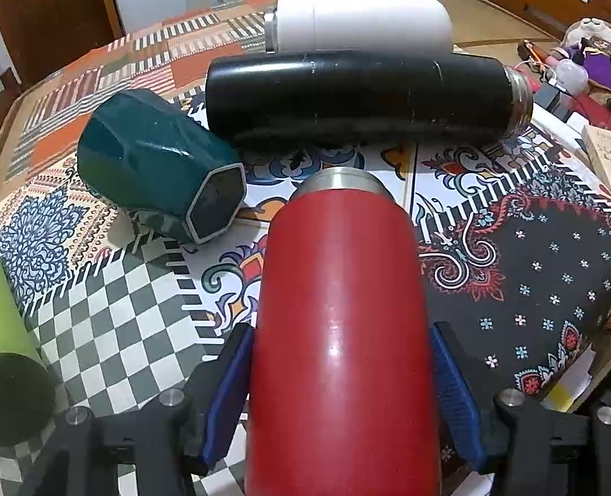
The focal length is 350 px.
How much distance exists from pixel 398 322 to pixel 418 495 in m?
0.050

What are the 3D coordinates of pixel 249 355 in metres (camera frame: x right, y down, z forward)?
(-0.018, 0.033, 0.104)

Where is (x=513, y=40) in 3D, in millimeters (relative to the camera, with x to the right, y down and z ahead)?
(631, -654, 790)

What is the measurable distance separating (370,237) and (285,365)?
0.047 metres

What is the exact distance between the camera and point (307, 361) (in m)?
0.088

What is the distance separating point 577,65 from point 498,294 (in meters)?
0.620

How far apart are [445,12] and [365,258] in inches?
8.74

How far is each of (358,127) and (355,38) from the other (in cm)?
7.1

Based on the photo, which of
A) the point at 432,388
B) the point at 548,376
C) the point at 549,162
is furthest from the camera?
the point at 549,162

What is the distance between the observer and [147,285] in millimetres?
176

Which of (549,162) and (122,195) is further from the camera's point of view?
(549,162)

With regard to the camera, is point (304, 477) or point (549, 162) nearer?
point (304, 477)

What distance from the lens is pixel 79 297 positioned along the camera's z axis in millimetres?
176

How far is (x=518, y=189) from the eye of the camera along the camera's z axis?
192mm

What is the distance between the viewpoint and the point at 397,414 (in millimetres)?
78

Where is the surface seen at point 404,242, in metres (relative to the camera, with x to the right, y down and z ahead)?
(0.033, -0.002, 0.115)

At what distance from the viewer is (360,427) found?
0.075m

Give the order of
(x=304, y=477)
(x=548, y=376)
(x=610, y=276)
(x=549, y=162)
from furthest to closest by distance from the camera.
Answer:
(x=549, y=162) > (x=610, y=276) > (x=548, y=376) > (x=304, y=477)

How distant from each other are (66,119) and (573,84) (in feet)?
3.673

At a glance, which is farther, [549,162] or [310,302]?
[549,162]

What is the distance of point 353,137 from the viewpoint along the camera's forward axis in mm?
206

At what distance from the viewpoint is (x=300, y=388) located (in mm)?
84

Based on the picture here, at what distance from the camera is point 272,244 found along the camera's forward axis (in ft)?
0.397
